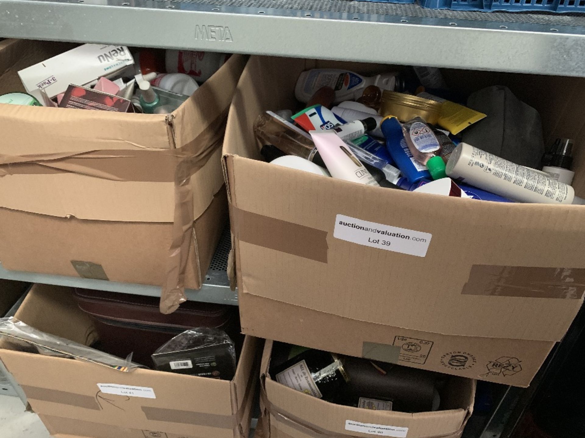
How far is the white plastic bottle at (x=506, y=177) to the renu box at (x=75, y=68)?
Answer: 66.7 centimetres
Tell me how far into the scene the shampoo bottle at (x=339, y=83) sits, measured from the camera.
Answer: 115.2 centimetres
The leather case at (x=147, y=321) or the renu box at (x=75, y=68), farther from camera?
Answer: the leather case
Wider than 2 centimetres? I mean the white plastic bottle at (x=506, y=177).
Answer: yep
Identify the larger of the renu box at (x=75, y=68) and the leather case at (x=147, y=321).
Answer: the leather case
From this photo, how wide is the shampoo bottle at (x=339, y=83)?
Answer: 6.1 centimetres
